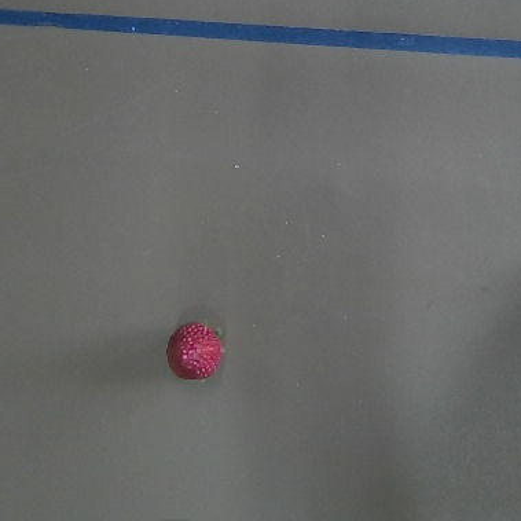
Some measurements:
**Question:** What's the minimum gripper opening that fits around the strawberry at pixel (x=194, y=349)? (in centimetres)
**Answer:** ~3.1 cm

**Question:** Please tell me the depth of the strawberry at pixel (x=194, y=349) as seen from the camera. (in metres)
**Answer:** ~0.352 m

